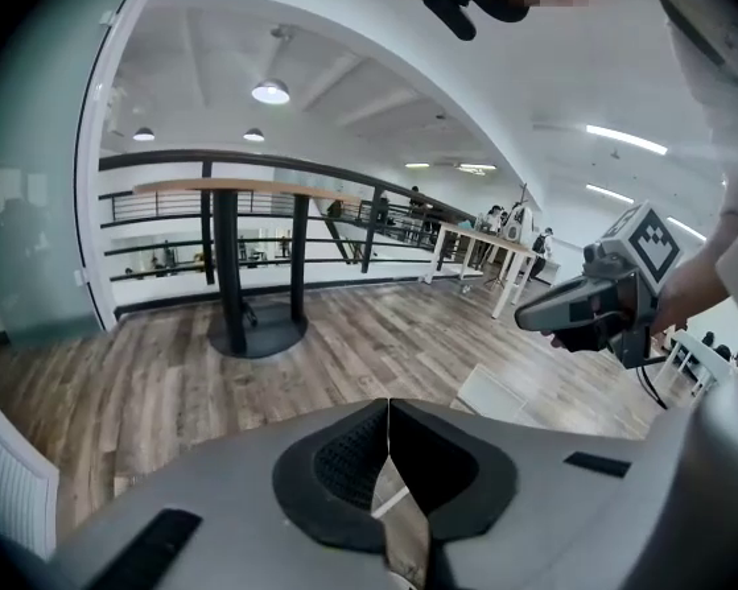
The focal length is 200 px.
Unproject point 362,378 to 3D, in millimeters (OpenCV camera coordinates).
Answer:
(-34, 381, 872)

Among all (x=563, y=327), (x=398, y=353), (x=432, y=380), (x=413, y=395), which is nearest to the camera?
(x=563, y=327)

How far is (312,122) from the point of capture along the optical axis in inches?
209.69

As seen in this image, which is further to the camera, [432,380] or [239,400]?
[432,380]

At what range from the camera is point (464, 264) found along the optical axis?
9.383 ft

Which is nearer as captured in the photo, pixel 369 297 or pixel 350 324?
pixel 350 324

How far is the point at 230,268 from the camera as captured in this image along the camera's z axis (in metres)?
0.697

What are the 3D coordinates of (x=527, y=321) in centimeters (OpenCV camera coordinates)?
(16.8, 2.8, 17.4)

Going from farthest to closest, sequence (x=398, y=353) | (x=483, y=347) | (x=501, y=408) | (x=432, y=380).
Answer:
(x=483, y=347) → (x=398, y=353) → (x=432, y=380) → (x=501, y=408)

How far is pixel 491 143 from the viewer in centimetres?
223.4

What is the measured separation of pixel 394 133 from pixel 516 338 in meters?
6.769

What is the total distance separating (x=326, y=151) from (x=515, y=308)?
7220 millimetres

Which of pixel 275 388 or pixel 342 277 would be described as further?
pixel 342 277

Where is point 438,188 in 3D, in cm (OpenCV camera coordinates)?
(244.8, -387.6, 642.1)

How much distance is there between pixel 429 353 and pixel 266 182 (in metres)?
1.112

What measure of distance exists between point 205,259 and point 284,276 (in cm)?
60.9

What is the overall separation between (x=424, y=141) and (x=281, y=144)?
443.3 cm

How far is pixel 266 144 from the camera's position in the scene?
196.85 inches

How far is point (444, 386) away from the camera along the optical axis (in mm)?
885

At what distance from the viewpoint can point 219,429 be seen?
52.1 centimetres

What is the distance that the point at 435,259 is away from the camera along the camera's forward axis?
89.59 inches

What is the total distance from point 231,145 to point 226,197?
6.646 m

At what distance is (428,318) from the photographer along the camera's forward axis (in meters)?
1.524
